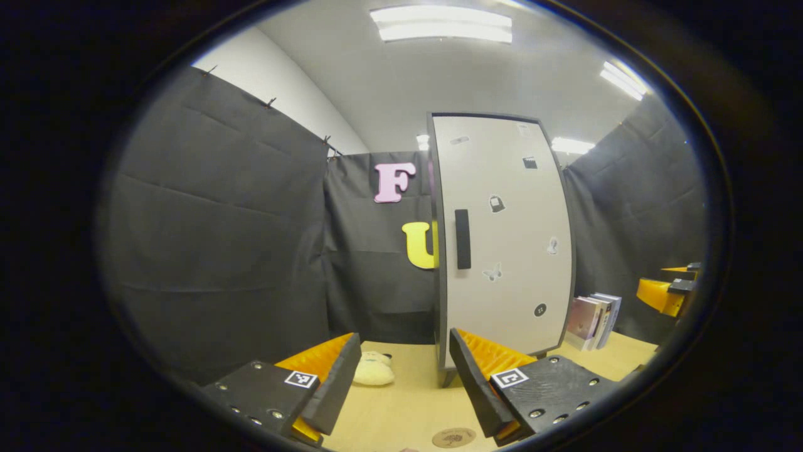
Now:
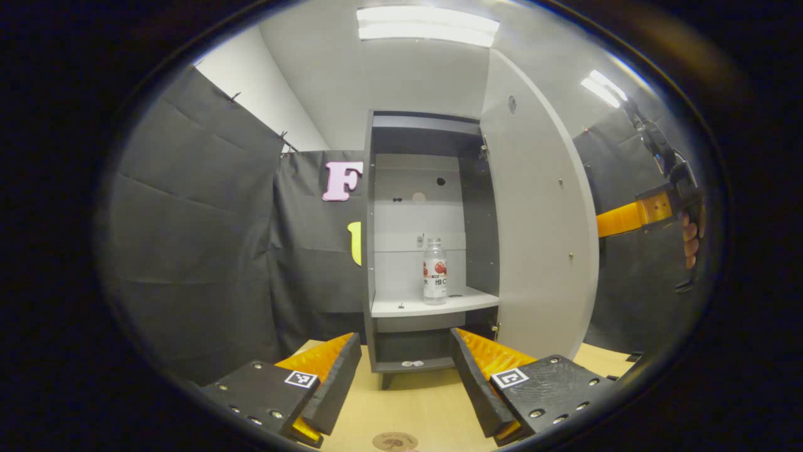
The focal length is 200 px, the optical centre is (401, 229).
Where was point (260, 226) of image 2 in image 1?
[313, 230]
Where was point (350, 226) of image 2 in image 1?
[405, 227]
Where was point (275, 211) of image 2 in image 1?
[328, 215]
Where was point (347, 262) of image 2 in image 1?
[403, 263]
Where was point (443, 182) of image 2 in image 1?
hidden
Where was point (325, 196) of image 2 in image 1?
[377, 198]
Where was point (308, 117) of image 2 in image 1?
[345, 120]
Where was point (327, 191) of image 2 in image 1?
[378, 193]
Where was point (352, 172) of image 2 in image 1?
[402, 173]
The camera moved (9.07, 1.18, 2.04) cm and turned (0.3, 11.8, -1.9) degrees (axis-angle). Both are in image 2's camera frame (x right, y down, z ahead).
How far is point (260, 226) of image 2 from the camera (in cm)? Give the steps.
Match in image 1: (313, 230)
Lens distortion: too large to triangulate
Depth ~ 100.2 cm
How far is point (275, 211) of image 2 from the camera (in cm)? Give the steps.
Match in image 1: (328, 215)
Lens distortion: too large to triangulate
Depth ~ 113.2 cm
